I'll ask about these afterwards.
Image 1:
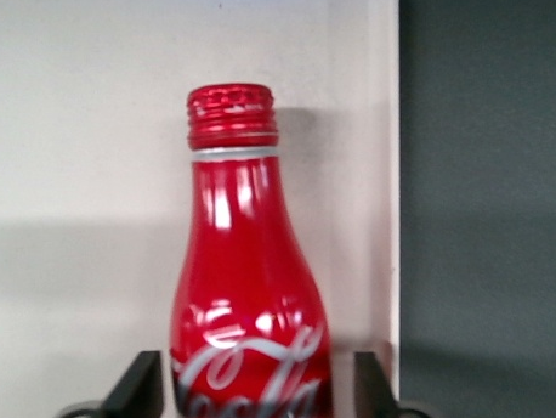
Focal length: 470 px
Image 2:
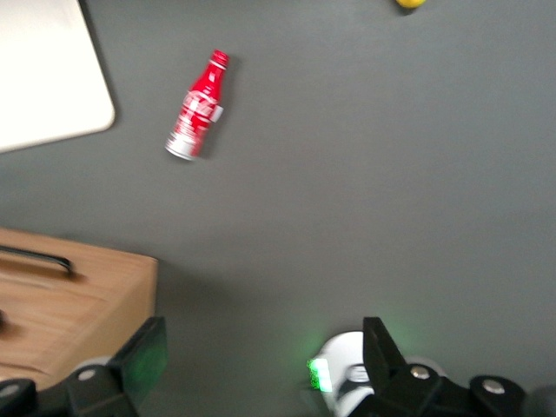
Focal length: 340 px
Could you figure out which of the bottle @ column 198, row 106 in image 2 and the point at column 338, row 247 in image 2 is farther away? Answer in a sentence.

Out of the bottle @ column 198, row 106 in image 2 and the point at column 338, row 247 in image 2, the one further from the camera is the point at column 338, row 247 in image 2.

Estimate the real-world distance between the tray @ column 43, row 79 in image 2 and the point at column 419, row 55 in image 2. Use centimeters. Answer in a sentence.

The Euclidean distance from the tray @ column 43, row 79 in image 2 to the point at column 419, row 55 in image 2 measures 65.3 cm.

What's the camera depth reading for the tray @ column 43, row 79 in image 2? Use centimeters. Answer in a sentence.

Measured from the camera, the tray @ column 43, row 79 in image 2 is 58.4 cm away.

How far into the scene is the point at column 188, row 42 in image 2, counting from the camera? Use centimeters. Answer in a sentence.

The range from the camera to the point at column 188, row 42 in image 2 is 56.6 cm.

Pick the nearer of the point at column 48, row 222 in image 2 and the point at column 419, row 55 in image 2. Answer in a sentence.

The point at column 48, row 222 in image 2 and the point at column 419, row 55 in image 2 differ in depth, and the closer of them is the point at column 419, row 55 in image 2.

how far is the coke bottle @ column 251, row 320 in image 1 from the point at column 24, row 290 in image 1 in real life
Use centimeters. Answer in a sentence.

Measured in 3D, the distance from the point at column 24, row 290 in image 1 to the coke bottle @ column 251, row 320 in image 1 is 11.5 cm.

